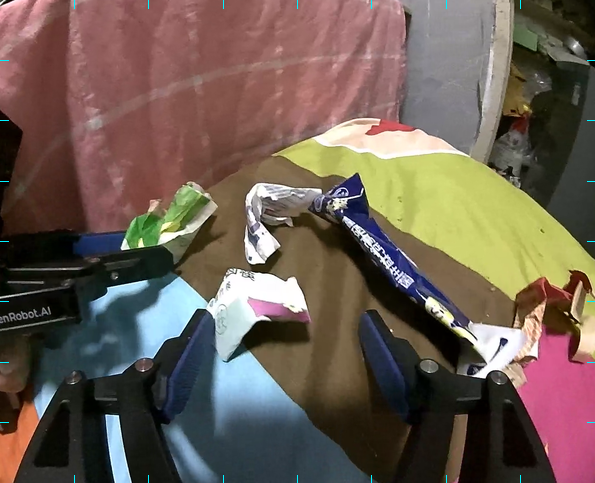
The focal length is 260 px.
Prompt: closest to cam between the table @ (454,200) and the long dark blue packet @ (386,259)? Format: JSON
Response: {"result": "long dark blue packet"}

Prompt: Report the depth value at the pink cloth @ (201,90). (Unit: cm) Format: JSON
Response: {"result_cm": 19.7}

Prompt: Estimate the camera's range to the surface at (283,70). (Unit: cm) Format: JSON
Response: {"result_cm": 25.0}

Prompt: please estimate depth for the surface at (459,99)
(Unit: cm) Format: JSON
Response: {"result_cm": 46.3}

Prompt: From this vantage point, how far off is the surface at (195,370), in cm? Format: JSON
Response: {"result_cm": 8.3}

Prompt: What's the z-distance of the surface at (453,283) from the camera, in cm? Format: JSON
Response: {"result_cm": 14.6}

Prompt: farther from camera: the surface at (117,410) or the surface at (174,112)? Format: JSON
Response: {"result": "surface at (174,112)"}

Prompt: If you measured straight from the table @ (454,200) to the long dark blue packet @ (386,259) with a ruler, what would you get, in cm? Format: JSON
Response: {"result_cm": 13.3}

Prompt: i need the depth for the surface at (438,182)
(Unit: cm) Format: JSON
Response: {"result_cm": 21.6}

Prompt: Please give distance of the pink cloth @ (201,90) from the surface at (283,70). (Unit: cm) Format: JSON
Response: {"result_cm": 10.6}

